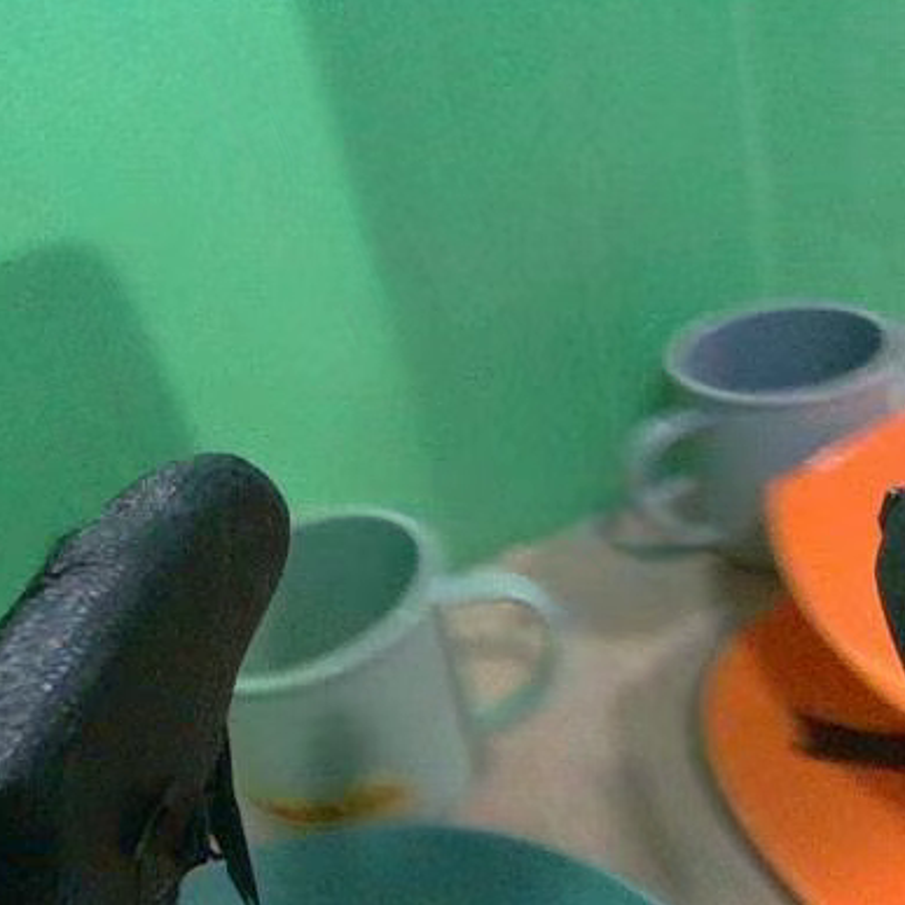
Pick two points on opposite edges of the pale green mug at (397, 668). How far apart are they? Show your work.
Actual size: about 7.8 cm
Edges: (340, 824), (441, 552)
Apparent size = sqrt((441 - 340)^2 + (824 - 552)^2) = 290 px
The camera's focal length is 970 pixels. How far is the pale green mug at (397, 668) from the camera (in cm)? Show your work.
Depth = focal length * actual size / apparent size = 970 * 7.8 / 290 = 26.1 cm
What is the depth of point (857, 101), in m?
0.380
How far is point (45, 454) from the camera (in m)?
0.308
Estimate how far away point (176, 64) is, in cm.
28.5
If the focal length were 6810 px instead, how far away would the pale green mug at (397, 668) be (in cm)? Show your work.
Depth = focal length * actual size / apparent size = 6810 * 7.8 / 290 = 183.2 cm
